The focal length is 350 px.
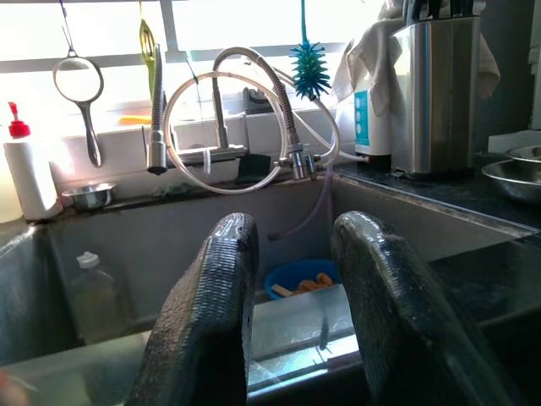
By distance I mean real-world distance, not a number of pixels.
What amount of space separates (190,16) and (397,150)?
0.454m

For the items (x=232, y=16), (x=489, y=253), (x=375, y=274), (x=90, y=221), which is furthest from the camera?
(x=232, y=16)

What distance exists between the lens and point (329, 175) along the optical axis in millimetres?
664

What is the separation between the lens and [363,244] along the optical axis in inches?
3.11

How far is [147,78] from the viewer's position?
2.072 ft

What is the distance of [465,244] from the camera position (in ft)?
1.218

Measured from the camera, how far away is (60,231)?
554mm

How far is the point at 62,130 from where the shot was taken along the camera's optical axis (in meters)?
0.599

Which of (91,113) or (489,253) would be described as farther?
(91,113)

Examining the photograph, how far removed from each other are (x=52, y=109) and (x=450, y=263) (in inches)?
25.83

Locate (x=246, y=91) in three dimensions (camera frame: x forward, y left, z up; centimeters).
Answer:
(70.3, 5.7, 22.9)

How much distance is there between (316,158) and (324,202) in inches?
7.05

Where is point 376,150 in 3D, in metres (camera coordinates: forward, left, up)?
(0.624, -0.192, 0.095)

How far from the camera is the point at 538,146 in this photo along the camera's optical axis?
1.398 ft

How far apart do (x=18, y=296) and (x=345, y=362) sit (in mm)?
449

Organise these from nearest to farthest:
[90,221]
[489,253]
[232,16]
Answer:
1. [489,253]
2. [90,221]
3. [232,16]

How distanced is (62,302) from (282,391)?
1.720 feet

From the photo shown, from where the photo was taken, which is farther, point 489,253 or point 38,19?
point 38,19

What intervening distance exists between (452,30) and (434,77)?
2.65 inches

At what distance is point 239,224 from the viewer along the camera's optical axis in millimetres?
86

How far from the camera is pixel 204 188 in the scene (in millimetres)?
627

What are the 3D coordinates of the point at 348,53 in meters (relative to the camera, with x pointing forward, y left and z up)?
(0.599, -0.134, 0.263)
